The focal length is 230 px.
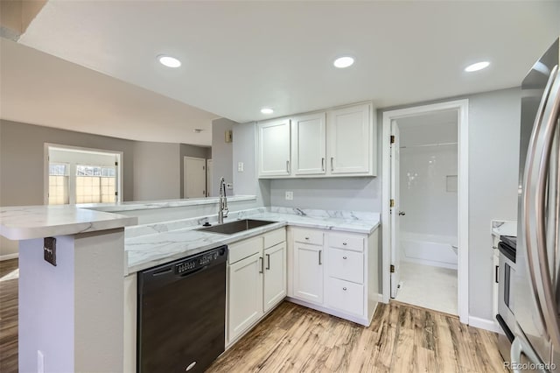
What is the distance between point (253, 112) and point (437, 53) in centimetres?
182

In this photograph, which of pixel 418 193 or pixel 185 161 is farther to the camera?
pixel 185 161

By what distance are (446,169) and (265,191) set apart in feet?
10.3

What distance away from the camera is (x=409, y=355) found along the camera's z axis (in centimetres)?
174

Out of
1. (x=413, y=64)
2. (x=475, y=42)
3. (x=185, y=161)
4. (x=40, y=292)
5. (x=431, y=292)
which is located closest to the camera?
(x=40, y=292)

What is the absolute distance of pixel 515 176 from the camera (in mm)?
1983

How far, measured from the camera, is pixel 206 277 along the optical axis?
4.98 ft

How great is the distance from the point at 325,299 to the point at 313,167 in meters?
1.41

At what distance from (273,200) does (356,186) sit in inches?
46.7

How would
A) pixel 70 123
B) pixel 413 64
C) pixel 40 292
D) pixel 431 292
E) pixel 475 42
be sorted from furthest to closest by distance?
pixel 70 123 → pixel 431 292 → pixel 413 64 → pixel 475 42 → pixel 40 292

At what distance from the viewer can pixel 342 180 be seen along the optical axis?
109 inches

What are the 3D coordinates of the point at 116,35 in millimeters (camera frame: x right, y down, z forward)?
(-929, -859, 1296)

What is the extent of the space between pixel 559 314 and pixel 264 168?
2676 mm

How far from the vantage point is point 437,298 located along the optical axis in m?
2.58

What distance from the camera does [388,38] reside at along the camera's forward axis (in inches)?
52.6

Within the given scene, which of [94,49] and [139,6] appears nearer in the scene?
[139,6]

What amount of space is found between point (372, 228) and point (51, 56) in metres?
3.17

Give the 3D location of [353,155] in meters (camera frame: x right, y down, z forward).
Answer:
(0.78, -0.33, 2.44)

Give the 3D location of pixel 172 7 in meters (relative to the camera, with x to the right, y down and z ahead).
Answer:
(-0.52, -0.87, 1.10)

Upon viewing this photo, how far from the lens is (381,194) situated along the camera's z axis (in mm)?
2527

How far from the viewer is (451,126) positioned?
3.80 metres

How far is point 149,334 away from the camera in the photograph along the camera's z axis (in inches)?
47.3

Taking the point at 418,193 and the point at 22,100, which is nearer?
the point at 22,100
